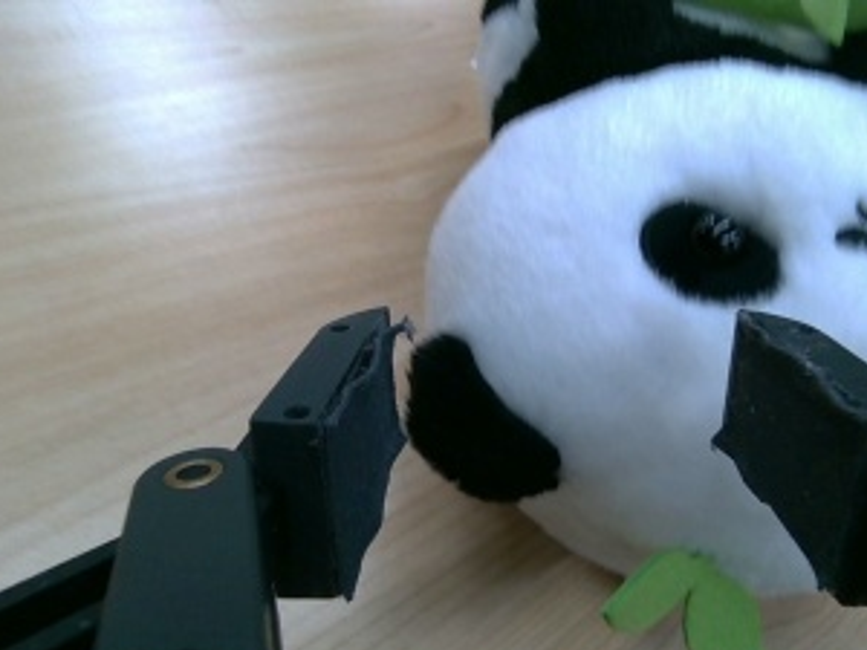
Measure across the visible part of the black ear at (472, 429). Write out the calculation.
Actual size ≈ 2.3 cm
Opposite edges: (432, 463), (505, 402)
Size in the image = sqrt((505 - 432)^2 + (463 - 402)^2) = 95 px
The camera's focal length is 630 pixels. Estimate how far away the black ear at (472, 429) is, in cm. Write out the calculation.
Depth = focal length * actual size / size in the image = 630 * 2.3 / 95 = 15.3 cm
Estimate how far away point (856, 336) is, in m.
0.14
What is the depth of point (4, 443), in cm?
15.1
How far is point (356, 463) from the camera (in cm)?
8.1
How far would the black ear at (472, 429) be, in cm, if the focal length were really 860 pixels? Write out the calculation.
Depth = focal length * actual size / size in the image = 860 * 2.3 / 95 = 20.8 cm
